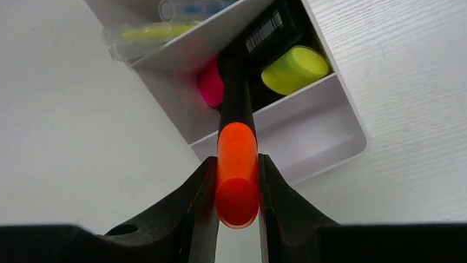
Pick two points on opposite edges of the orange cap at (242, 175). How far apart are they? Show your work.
Actual size ~ 1.4 cm
Endpoints: (217, 175), (257, 175)
Apparent size = 257 - 217 = 40 px
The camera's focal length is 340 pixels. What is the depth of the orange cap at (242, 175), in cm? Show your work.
Distance = focal length * actual size / apparent size = 340 * 1.4 / 40 = 11.9 cm
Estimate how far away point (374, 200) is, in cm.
26.4
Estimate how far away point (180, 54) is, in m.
0.194
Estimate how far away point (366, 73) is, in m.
0.260
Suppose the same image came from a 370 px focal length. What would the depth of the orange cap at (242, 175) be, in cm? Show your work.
Distance = focal length * actual size / apparent size = 370 * 1.4 / 40 = 12.9 cm
